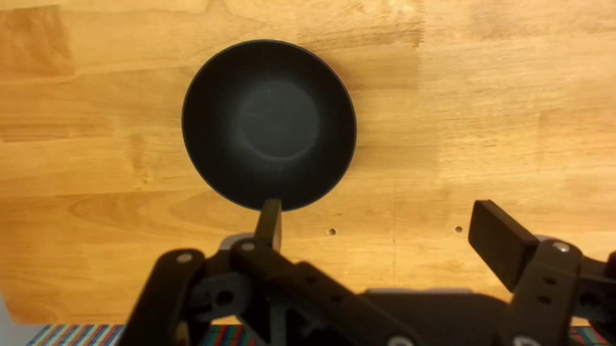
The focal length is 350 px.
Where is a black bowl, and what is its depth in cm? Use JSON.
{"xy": [270, 125], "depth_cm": 42.1}
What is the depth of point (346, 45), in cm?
38.8
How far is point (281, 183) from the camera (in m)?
0.422
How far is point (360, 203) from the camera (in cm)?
45.2
